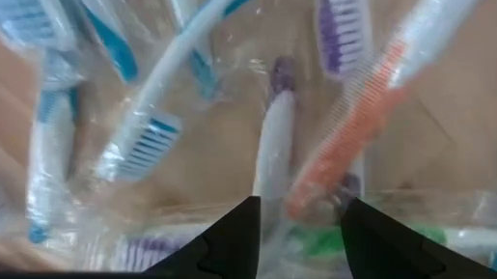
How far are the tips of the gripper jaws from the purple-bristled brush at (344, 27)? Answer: 6.0 cm.
